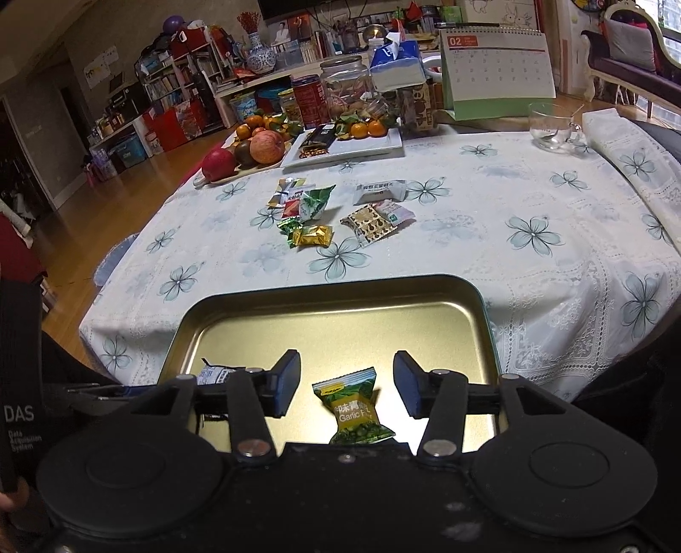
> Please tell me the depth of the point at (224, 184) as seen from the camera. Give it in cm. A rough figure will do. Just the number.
66
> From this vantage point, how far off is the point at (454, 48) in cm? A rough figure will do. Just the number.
49
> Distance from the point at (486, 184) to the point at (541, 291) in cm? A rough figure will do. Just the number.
23
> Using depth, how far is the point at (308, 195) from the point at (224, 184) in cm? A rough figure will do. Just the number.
31
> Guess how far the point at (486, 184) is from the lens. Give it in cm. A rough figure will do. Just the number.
45
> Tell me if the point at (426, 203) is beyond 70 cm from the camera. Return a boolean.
false
